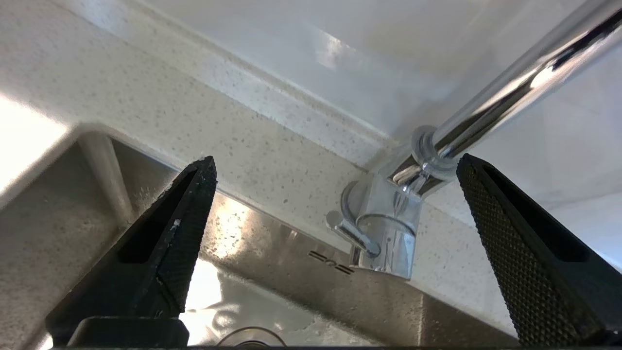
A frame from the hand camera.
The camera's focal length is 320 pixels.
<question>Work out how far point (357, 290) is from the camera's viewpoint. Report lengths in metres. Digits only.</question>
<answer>0.37</answer>
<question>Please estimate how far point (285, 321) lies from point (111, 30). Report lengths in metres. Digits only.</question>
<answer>0.42</answer>
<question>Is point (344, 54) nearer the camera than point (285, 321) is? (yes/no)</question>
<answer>Yes</answer>
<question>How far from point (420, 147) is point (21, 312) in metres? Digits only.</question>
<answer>0.39</answer>
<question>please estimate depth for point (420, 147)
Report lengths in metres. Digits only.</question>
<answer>0.23</answer>
